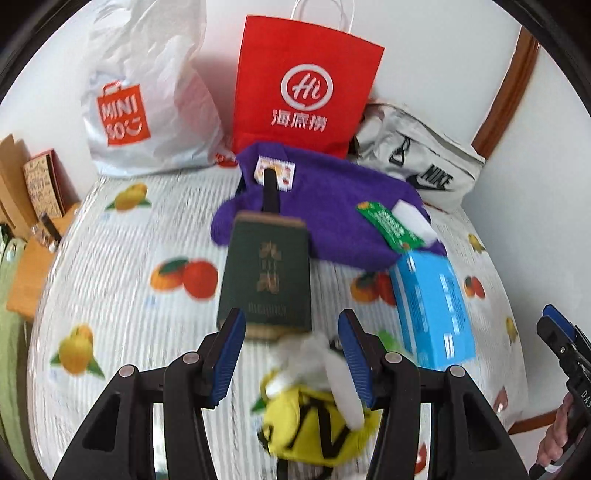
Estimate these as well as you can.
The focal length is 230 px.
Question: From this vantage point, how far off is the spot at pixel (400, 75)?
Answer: 35.4 cm

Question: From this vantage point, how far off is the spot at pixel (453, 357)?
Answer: 18.8 cm

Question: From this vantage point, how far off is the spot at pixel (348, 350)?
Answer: 9.9 cm

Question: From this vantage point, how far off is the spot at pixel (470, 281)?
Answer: 34.8 cm

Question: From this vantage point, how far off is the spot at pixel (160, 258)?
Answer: 24.6 cm

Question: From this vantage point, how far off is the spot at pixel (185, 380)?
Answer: 6.2 cm

